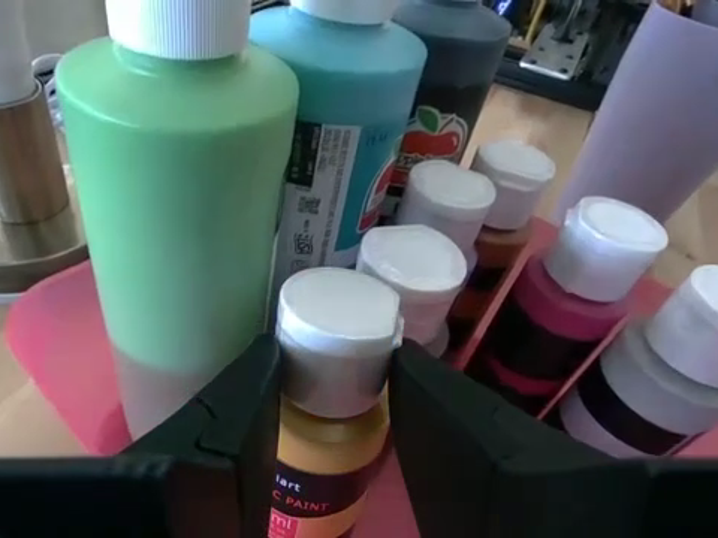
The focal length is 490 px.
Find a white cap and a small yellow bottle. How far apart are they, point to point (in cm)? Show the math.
White cap: pixel (611, 239), depth ≈ 13.7 cm
Small yellow bottle: pixel (338, 319), depth ≈ 9.4 cm
Difference across the image ≈ 8.4 cm
Depth difference = 13.7 − 9.4 = 4.3 cm
Straight-line distance = √(difference across the image² + depth difference²) = √(8.4² + 4.3²) = 9.4 cm
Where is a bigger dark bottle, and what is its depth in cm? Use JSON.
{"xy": [461, 30], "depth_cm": 14.4}
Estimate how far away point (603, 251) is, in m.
0.138
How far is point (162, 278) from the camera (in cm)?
10.7
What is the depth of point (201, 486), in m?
0.046
